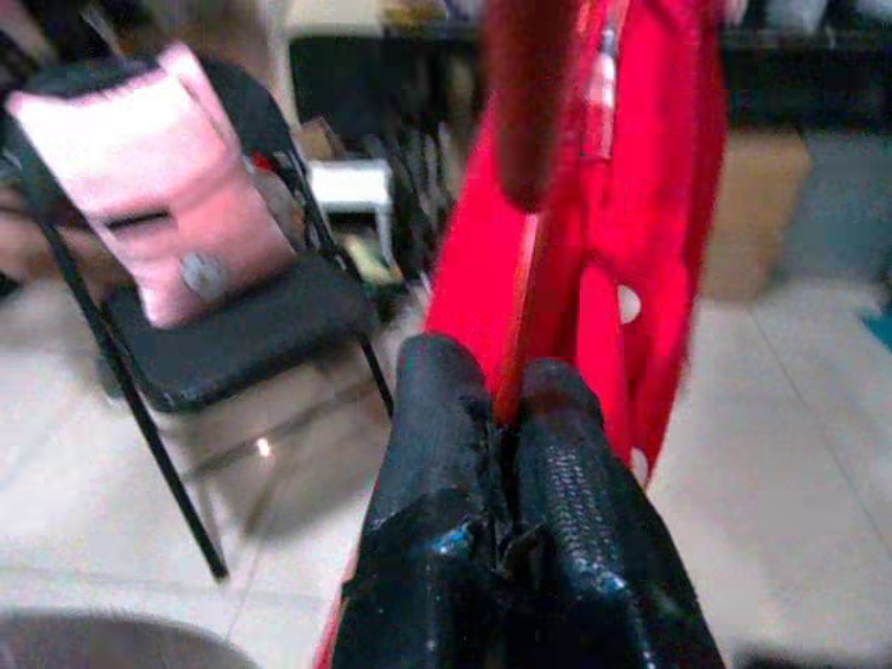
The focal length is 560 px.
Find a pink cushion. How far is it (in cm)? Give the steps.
Pixel: (147, 147)
Edge pixels: (85, 216), (236, 135)
Span in pixels = sqrt((236 - 85)**2 + (216 - 135)**2) = 171 px
Real span ~ 25.8 cm
Distance from the camera = focal length * real span / span in pixels = 560 * 25.8 / 171 = 84.5 cm
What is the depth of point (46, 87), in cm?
79.9
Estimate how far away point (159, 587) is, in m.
0.942
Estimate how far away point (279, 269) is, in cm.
103.4
